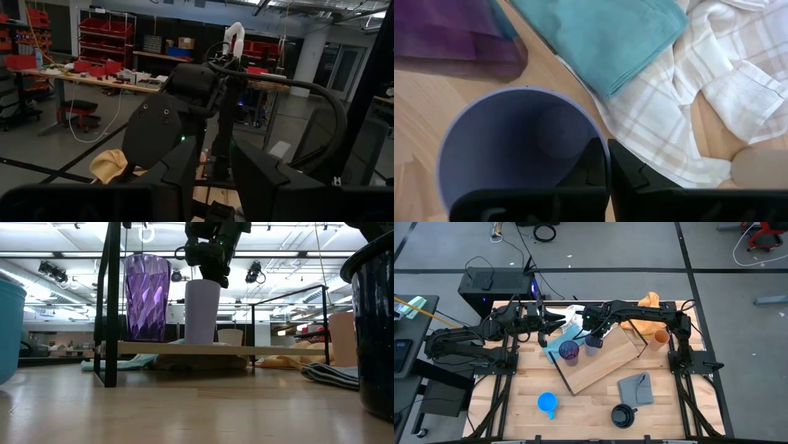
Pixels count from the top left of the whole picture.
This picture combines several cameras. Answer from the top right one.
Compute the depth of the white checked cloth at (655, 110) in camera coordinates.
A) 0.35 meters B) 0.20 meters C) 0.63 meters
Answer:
B)
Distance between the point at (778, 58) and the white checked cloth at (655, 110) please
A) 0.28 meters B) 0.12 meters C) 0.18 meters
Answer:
C)
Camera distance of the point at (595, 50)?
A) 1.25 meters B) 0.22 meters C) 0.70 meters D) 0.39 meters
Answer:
B)
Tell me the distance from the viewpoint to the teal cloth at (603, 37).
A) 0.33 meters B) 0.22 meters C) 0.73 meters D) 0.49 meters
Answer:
B)
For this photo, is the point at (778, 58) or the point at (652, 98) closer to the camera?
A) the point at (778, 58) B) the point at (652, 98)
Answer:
B)
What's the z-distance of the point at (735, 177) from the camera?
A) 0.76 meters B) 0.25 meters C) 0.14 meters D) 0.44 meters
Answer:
B)
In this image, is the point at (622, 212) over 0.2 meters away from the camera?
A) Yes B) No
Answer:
B)
